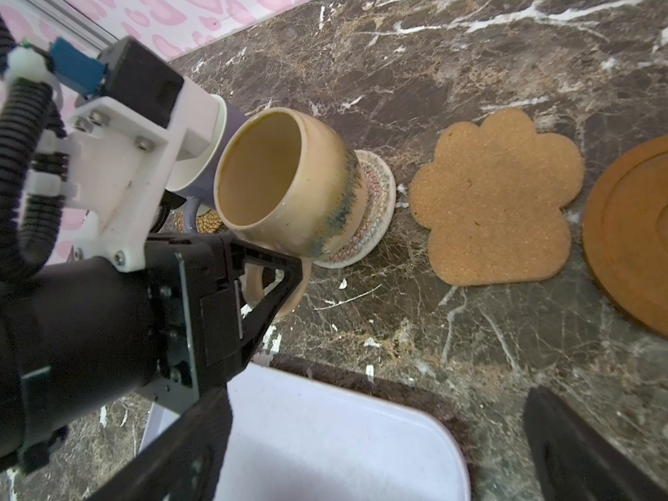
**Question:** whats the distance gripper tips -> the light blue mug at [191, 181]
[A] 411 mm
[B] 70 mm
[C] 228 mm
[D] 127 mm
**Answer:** C

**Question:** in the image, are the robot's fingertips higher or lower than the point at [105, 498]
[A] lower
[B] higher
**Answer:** B

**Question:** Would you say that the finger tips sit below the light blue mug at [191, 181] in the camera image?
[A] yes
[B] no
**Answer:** A

